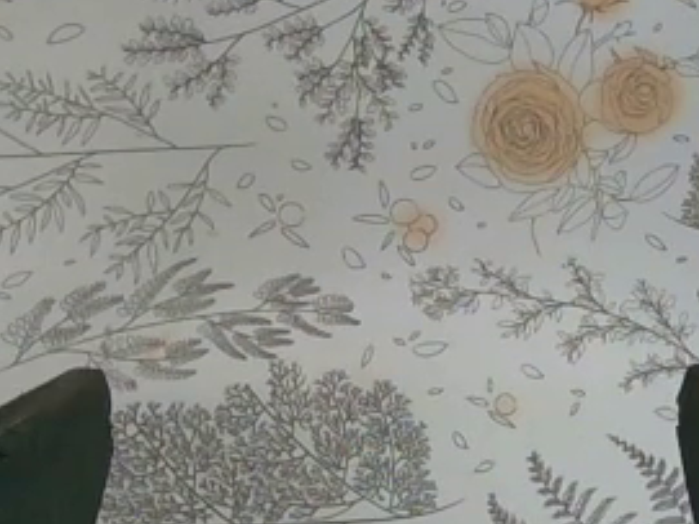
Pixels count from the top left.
Q: Range to point (x=620, y=34)? In millimeters, please. Leave out the unit.
A: 342
Q: How far away does point (x=408, y=11) sit from the point where this was shot? In millimeters, please. Leave out the unit.
A: 330
Q: Along the viewing direction, how far away is point (x=156, y=445)? In millimeters, please. Leave out the unit.
A: 317
Q: Camera-to-point (x=192, y=336) range? In millimeters, please. Leave out the unit.
A: 319
Q: So how far away from us is point (x=14, y=140) in this picture? In millimeters, please. Leave out the unit.
A: 310
Q: Range to point (x=101, y=179)? In millimeters, please. Leave out the unit.
A: 314
Q: How far would I have to move to get from point (x=408, y=11) to point (x=156, y=445) in a straight line? In millimeters, please. Leave out the unit.
A: 160
Q: What is the distance between the camera and point (x=651, y=489)? In millimeters, please. Leave out the unit.
A: 344
